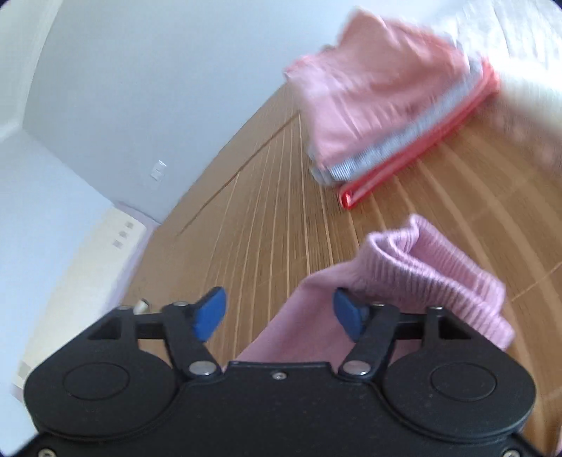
1. Estimate the real-world distance between the spot at pixel (195, 107) and the spot at pixel (230, 335). No need to be exact. Answer in a sentence.
The segment joining the spot at pixel (195, 107) and the spot at pixel (230, 335) has a length of 1584 millimetres.
2. If I'm looking through this camera, how far away is the spot at pixel (294, 232)? No need to be exact. Tell me briefly.
The spot at pixel (294, 232) sits 323 millimetres from the camera.
3. Depth difference? the spot at pixel (230, 335) vs. the spot at pixel (426, 102). No need to be exact. Answer in a sentence.
With the spot at pixel (426, 102) set to zero depth, the spot at pixel (230, 335) sits at 125 millimetres.
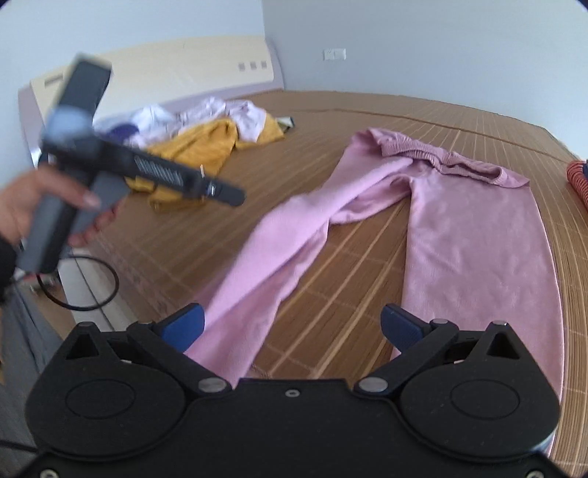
4. Estimate the real-world distance between the spot at pixel (134, 96) and the spot at pixel (351, 332). No need to be exact. Answer in a sentence.
The segment joining the spot at pixel (134, 96) and the spot at pixel (351, 332) has a length of 1540 millimetres.
5. If I'm looking through this camera, how far away is the spot at pixel (65, 235)? No need to be exact. Tell me briefly.
The spot at pixel (65, 235) sits 155 millimetres from the camera.
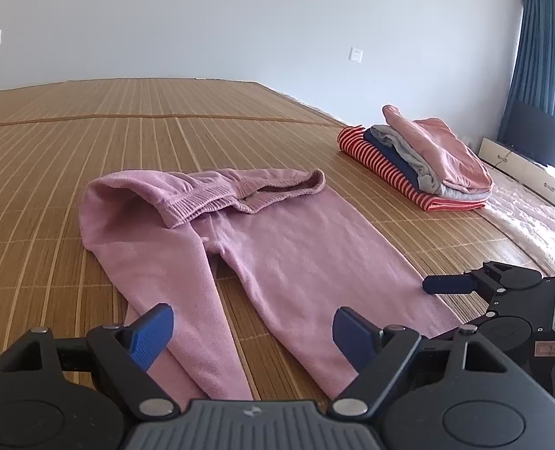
6. Estimate the real-world distance between the spot at pixel (282, 11) and the spot at pixel (163, 9). No need to be exact. Answer in a sentence.
The segment joining the spot at pixel (282, 11) and the spot at pixel (163, 9) has a length of 614 millimetres.
7. If I'm looking through this camera, how far away is the spot at pixel (282, 11)? No need to be exact. Tell me briefly.
The spot at pixel (282, 11) sits 1474 millimetres from the camera.
